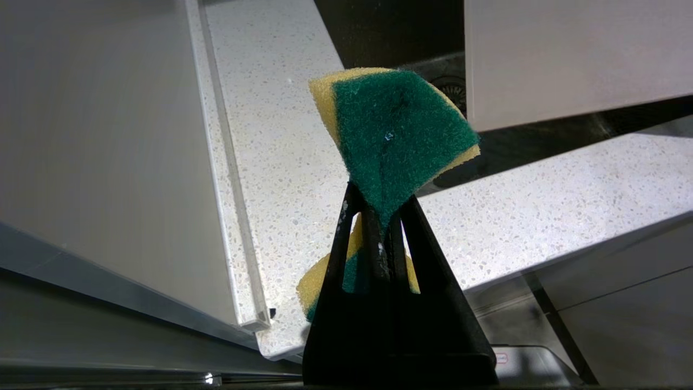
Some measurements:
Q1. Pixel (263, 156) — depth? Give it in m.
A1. 0.384

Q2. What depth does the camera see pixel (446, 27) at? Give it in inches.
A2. 27.5

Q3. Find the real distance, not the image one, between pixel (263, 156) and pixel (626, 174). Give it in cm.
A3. 37.8

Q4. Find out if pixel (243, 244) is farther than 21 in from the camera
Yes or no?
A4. no

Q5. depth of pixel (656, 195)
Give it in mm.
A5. 343

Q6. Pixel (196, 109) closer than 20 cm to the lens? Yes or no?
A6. no

